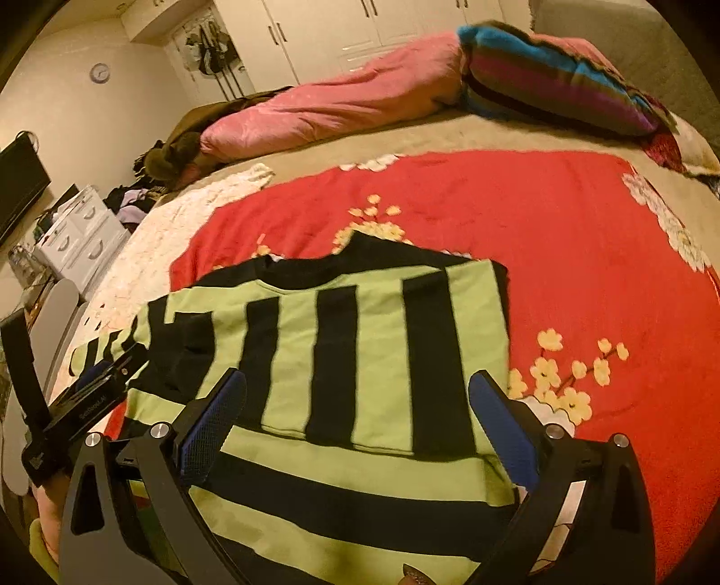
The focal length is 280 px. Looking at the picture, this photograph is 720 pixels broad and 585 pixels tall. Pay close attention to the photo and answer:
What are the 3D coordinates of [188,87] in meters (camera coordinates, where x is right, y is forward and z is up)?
(-1.978, 2.065, 2.434)

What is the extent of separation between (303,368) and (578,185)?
17.38 inches

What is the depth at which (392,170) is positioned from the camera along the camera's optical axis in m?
0.41

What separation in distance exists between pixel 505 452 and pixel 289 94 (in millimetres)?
970

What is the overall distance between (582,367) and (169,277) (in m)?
0.55

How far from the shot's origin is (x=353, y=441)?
7.11 inches

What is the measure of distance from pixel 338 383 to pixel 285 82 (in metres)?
2.63

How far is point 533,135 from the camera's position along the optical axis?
0.44 metres

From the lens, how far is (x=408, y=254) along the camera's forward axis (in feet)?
0.92

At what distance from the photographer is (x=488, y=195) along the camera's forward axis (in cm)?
32.0

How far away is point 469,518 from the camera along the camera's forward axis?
0.385 feet

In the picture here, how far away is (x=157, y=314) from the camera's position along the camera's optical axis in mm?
338

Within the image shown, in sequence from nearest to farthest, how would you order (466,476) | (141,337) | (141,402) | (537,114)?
(466,476)
(141,402)
(141,337)
(537,114)

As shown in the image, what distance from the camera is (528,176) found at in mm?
325

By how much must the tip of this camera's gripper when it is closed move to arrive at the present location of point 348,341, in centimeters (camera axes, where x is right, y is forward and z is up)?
(-0.9, 11.5, -0.5)

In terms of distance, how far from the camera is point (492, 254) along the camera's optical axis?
263mm

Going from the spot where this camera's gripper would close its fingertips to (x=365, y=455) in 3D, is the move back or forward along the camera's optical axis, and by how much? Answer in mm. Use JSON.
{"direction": "forward", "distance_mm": 44}

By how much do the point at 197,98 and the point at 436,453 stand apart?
3721 millimetres

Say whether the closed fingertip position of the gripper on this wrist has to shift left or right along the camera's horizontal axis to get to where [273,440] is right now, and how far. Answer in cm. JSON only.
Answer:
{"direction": "left", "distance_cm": 7.0}

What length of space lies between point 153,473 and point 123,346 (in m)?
0.45

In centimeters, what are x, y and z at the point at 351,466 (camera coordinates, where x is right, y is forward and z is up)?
(-0.4, 16.9, -12.1)

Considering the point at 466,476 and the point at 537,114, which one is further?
the point at 537,114

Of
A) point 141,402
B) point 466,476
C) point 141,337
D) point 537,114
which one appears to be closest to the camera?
point 466,476

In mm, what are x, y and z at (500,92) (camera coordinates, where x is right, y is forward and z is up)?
(328, 441, 467)

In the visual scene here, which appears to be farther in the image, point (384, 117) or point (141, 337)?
point (384, 117)

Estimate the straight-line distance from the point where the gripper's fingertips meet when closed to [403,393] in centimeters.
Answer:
8.5

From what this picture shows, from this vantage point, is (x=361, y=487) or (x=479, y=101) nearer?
(x=361, y=487)
